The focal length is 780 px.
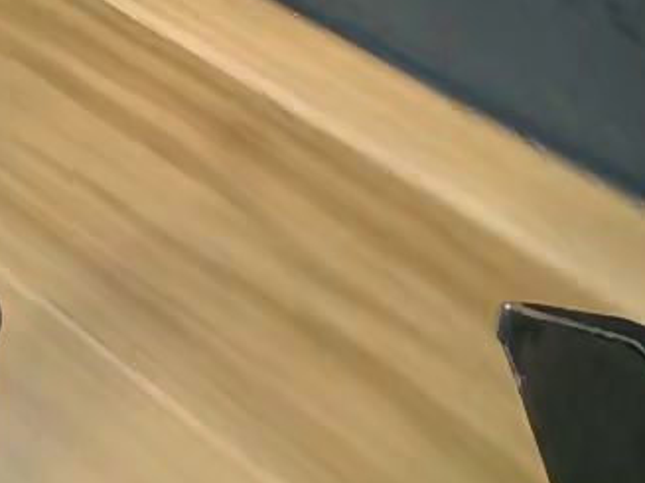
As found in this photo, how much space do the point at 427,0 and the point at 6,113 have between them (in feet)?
0.619

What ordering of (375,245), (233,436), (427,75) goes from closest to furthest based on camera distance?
(233,436)
(375,245)
(427,75)

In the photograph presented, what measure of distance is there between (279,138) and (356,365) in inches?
4.15

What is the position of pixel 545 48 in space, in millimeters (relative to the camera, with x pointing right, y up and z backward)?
(91, 80, -341)

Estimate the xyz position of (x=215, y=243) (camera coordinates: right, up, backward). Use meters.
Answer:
(-0.040, -0.001, -0.288)

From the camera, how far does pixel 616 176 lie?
14.13 inches

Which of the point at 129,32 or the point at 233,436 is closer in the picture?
the point at 233,436

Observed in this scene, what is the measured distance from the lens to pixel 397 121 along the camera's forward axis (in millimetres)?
350

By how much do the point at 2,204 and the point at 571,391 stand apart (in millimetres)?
233

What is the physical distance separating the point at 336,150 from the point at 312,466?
0.137 meters

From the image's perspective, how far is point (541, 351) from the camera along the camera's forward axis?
10.1 cm

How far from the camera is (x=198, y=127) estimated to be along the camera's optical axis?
32.0 centimetres

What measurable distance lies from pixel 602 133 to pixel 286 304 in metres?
0.162

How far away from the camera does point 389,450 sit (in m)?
0.258

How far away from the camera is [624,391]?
0.278 ft

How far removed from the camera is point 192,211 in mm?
294

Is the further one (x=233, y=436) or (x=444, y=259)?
(x=444, y=259)

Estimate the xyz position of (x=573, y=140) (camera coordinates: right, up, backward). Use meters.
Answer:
(0.107, 0.044, -0.359)

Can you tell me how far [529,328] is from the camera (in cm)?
10.4

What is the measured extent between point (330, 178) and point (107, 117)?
0.311 feet

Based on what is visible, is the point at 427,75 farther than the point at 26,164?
Yes

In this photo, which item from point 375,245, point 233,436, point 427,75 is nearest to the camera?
point 233,436

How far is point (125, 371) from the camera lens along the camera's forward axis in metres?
0.251
